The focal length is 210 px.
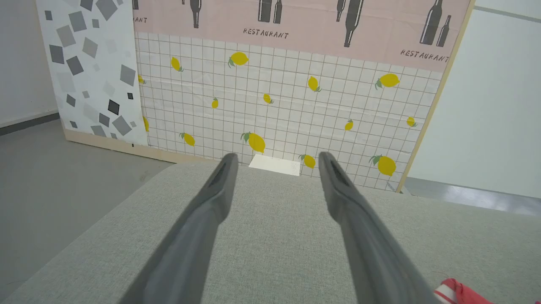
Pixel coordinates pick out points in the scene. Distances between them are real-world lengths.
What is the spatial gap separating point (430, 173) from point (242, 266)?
1.232m

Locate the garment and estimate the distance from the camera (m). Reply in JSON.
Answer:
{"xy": [456, 291], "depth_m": 0.211}

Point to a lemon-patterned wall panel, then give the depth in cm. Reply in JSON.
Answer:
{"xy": [296, 105], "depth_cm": 88.2}

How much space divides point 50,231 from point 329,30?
1231mm

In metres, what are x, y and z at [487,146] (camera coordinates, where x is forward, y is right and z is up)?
(0.983, 1.098, -0.010)

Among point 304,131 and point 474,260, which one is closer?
point 474,260

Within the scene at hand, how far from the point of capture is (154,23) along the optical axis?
84.4 cm

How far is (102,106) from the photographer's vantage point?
1.059 metres

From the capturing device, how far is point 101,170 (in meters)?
1.021

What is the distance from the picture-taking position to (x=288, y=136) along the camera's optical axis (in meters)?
0.943

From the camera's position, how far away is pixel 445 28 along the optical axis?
69.2cm

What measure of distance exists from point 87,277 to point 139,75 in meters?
0.959

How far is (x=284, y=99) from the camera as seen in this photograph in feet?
2.885

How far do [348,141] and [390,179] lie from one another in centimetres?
27.6

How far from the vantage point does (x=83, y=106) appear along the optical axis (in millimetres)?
1081

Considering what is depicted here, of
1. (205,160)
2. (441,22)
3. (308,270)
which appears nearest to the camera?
(308,270)

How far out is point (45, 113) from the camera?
4.466 ft

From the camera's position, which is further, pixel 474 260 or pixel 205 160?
pixel 205 160

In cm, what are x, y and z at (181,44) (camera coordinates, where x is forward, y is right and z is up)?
(86.1, -36.6, 42.1)
